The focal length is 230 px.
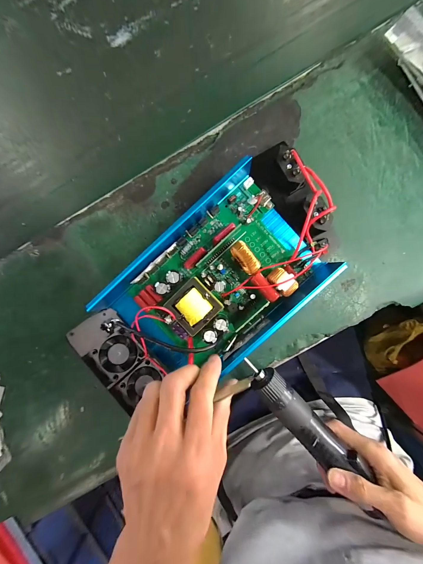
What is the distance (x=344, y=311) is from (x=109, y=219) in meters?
0.30

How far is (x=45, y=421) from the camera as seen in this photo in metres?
0.29

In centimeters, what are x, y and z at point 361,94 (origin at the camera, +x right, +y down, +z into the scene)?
(17.1, -21.3, 26.0)

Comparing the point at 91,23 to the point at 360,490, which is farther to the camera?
the point at 91,23

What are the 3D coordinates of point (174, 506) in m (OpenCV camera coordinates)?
(-0.024, 0.145, 0.143)

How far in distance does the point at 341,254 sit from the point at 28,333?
39.7cm

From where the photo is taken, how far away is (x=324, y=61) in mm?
262

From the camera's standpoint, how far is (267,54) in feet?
0.88

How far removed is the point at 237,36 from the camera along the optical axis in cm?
26.9

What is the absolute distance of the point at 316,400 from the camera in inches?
16.31

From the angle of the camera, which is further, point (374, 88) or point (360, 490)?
point (374, 88)

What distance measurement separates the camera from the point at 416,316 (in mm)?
915

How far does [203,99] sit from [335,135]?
16.1cm

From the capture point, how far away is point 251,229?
0.824ft

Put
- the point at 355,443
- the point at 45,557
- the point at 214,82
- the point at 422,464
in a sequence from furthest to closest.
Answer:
1. the point at 422,464
2. the point at 45,557
3. the point at 214,82
4. the point at 355,443

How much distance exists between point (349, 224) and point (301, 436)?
246 mm

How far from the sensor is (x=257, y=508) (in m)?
0.27

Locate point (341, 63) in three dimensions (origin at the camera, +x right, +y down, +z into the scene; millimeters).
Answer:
(148, -246, 260)

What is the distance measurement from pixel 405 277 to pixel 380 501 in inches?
9.14

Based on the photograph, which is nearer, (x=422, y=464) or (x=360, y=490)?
(x=360, y=490)

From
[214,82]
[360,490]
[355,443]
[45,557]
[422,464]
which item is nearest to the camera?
[360,490]

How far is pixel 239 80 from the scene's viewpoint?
10.75 inches

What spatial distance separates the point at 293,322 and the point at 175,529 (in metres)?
0.21
